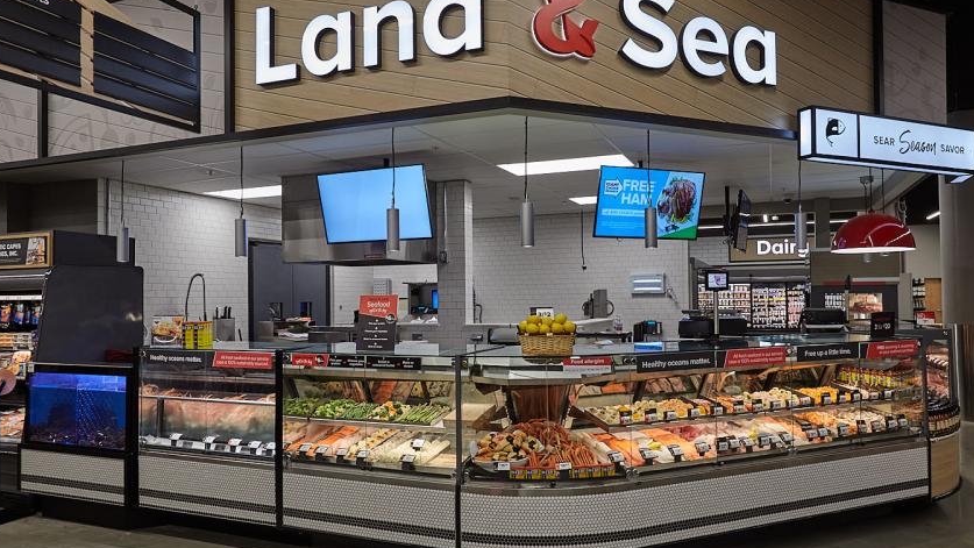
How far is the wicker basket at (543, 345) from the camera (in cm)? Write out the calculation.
Endpoints: (520, 345), (574, 345)
Actual span ~ 31.2 cm
Span in the image = 574 - 520 = 54 px
Focal length ~ 690 px
Distance = focal length * actual span / span in the image = 690 * 31.2 / 54 = 398.7 cm
